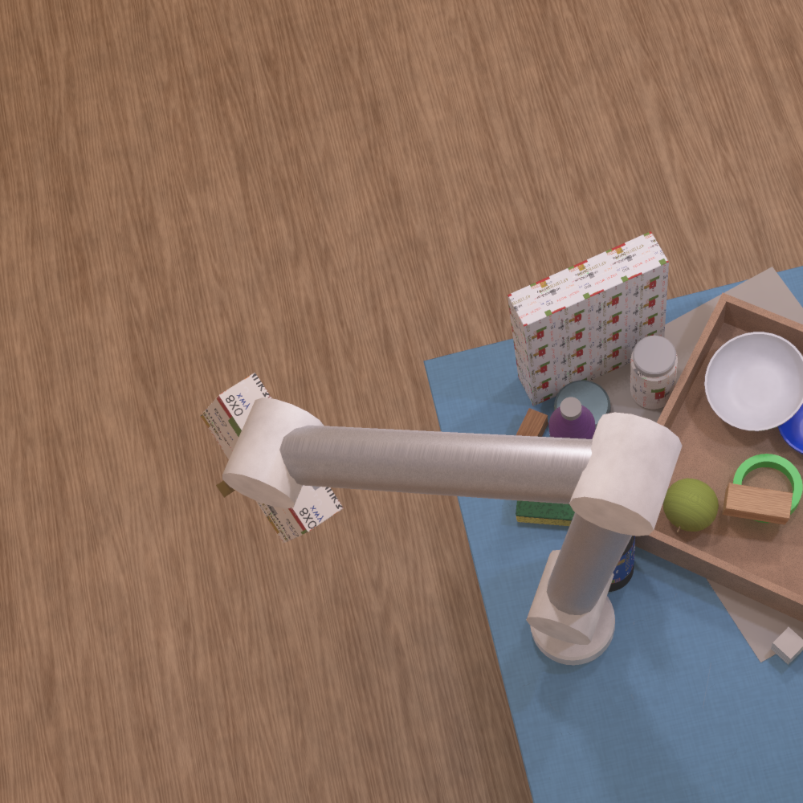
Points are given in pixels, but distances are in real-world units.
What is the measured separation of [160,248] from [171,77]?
438 mm

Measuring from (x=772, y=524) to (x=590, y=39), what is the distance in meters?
1.552

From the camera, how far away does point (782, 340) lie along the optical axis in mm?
2429

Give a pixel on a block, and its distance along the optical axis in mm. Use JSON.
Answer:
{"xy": [757, 503], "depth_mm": 2351}

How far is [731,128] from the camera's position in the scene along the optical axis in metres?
3.482

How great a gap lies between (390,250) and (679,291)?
0.608m

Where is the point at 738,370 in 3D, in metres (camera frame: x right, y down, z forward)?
(0.507, -0.046, 2.474)

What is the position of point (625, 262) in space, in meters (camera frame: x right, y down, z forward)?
(0.313, -0.195, 2.302)

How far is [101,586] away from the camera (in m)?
3.241

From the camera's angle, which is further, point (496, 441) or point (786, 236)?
point (786, 236)

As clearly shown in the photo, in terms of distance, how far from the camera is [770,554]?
7.862ft

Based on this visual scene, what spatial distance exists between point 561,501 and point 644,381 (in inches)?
26.96

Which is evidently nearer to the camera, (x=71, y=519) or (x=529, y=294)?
(x=529, y=294)

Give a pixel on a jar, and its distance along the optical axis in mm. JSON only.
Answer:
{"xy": [653, 372], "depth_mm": 2394}

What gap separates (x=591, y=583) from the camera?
80.95 inches

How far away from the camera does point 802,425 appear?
2.465 metres

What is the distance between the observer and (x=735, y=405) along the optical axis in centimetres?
246.1

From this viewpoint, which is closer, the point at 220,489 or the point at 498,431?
the point at 220,489

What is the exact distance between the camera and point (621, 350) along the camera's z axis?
2.492m
